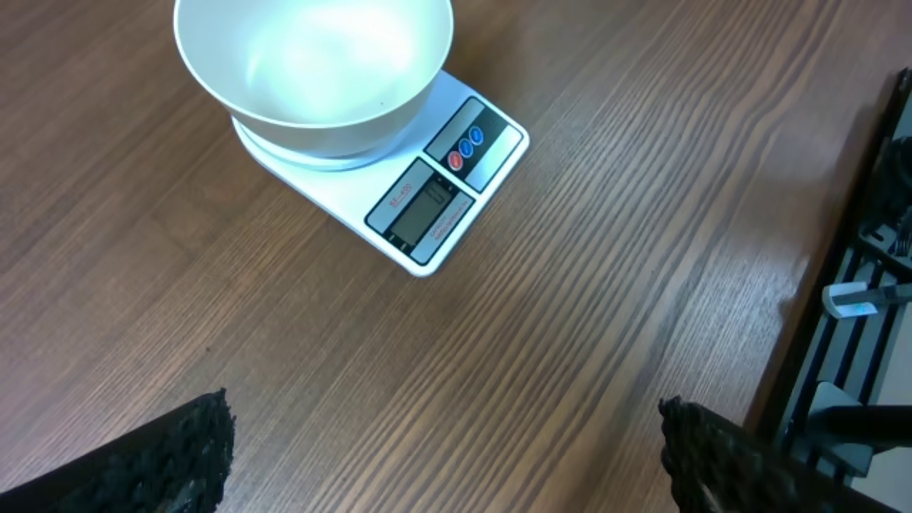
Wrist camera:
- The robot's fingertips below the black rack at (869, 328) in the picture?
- yes
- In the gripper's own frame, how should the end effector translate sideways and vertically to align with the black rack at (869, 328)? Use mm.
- right by 323 millimetres, then down by 135 millimetres
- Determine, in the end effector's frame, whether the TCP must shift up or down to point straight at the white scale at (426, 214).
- down
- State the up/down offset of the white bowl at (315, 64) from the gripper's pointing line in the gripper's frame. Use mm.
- up by 50 millimetres
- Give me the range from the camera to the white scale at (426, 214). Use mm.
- ~339 millimetres
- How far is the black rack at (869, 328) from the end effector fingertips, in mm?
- ~417 millimetres
